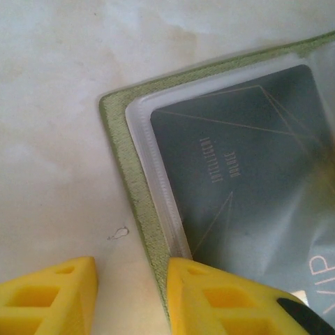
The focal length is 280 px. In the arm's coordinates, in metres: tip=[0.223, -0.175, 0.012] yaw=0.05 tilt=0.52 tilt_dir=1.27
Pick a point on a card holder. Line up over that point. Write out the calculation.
Card holder: at (121, 160)
Where the gripper would land: (130, 268)
Error right in the picture ≈ -0.003 m
Error up in the picture ≈ 0.037 m
Picture right, in the arm's axes = (cos(yaw), sin(yaw)) = (cos(0.05), sin(0.05)) = (0.999, 0.050)
Picture up, in the arm's axes = (-sin(yaw), cos(yaw)) = (-0.050, 0.999)
Move = error right * picture right + error up * picture up = -0.003 * (0.999, 0.050) + 0.037 * (-0.050, 0.999) = (-0.005, 0.037) m
Target = tip + move = (0.223, -0.175) + (-0.005, 0.037) = (0.218, -0.138) m
Distance to move = sqrt((-0.005)^2 + 0.037^2) = 0.037 m
Lined up before the move (within 0.02 m)? 0.037 >= 0.02, so no
